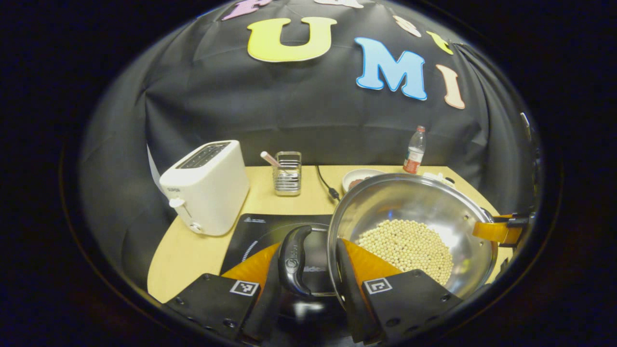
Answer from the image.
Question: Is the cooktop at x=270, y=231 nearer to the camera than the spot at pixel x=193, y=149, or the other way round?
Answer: the cooktop at x=270, y=231

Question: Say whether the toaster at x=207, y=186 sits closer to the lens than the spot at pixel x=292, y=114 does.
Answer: yes

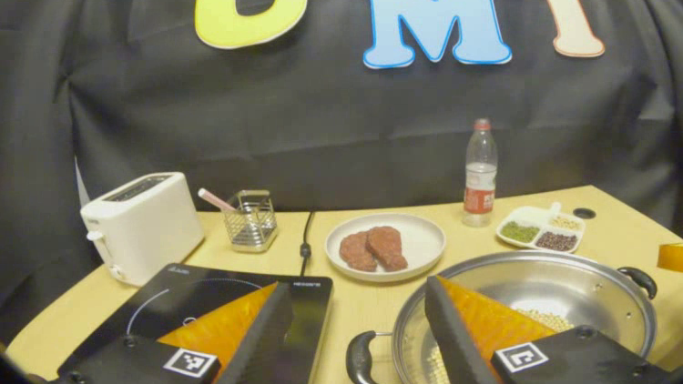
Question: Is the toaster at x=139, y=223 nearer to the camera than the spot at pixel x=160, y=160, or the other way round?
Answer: the toaster at x=139, y=223

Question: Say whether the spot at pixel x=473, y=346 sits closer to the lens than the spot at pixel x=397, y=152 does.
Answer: yes

